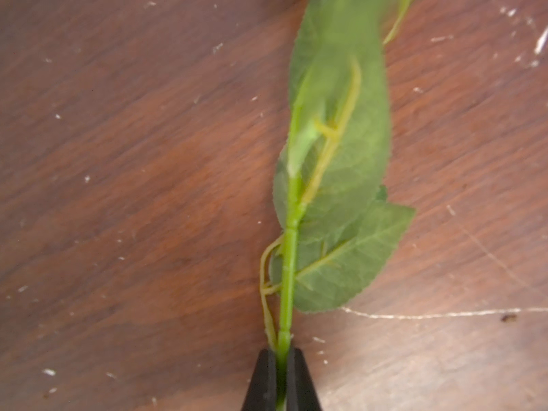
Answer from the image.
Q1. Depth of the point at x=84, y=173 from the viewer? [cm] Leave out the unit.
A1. 10.1

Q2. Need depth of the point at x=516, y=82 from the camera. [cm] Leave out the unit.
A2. 9.2

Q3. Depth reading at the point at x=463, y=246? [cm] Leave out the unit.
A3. 9.1

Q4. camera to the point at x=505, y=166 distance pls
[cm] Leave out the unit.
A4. 9.1

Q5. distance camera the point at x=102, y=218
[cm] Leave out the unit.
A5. 10.0

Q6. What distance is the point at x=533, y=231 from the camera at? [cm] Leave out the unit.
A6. 9.0

